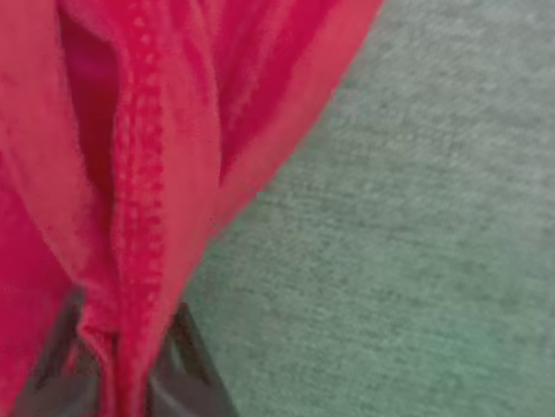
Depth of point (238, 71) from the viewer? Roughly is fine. 91 millimeters.
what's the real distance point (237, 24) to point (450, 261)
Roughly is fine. 50 millimeters.
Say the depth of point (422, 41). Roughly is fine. 94 millimeters.
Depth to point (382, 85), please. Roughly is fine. 94 millimeters.
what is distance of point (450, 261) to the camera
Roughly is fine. 100 millimeters.
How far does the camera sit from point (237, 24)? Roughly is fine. 91 millimeters.
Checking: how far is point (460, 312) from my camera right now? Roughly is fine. 102 millimeters.
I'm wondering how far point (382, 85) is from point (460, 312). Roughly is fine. 38 millimeters.
